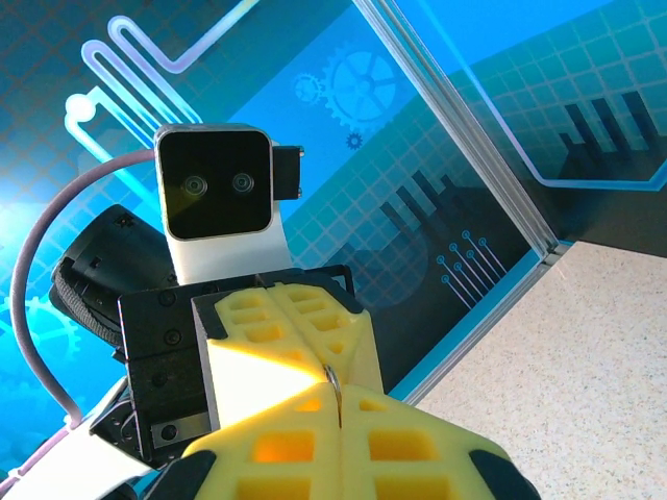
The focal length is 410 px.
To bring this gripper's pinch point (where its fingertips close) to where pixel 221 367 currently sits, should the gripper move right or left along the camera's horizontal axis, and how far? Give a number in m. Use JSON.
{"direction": "left", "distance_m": 0.033}

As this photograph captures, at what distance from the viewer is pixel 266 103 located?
0.689 meters

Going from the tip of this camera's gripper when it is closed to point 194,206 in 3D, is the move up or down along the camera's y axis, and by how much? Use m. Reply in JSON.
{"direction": "up", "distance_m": 0.054}

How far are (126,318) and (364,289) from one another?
0.667 meters

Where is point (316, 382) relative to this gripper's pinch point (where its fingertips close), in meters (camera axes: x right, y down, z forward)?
(-0.006, -0.005, 0.002)

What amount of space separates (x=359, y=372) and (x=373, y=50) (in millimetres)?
726

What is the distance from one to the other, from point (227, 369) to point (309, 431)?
0.156 ft

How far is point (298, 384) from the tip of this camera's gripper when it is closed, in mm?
12

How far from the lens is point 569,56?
0.502 m

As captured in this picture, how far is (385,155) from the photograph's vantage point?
0.760 meters

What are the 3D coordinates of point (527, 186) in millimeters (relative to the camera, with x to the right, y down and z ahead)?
(375, -131, 789)

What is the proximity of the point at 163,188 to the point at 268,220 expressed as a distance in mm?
44

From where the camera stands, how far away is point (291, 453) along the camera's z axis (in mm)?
72

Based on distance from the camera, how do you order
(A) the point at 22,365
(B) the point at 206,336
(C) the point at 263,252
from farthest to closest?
(A) the point at 22,365 → (C) the point at 263,252 → (B) the point at 206,336

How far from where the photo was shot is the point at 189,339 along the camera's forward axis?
15.9 cm

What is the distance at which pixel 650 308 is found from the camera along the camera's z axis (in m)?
0.584

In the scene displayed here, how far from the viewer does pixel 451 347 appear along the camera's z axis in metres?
0.835

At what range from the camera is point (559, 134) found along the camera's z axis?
0.616 m

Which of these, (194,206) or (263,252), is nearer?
(194,206)

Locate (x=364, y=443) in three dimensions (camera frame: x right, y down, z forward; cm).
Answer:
(0.5, 3.0, 6.5)

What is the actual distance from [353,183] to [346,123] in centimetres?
10.8

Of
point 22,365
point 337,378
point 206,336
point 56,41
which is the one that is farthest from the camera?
point 22,365

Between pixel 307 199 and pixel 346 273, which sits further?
pixel 307 199

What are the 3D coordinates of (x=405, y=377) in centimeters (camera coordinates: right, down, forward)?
(15.0, 26.1, 86.3)

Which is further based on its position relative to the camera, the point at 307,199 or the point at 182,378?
the point at 307,199

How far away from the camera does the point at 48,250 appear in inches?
25.39

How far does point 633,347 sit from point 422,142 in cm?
47.2
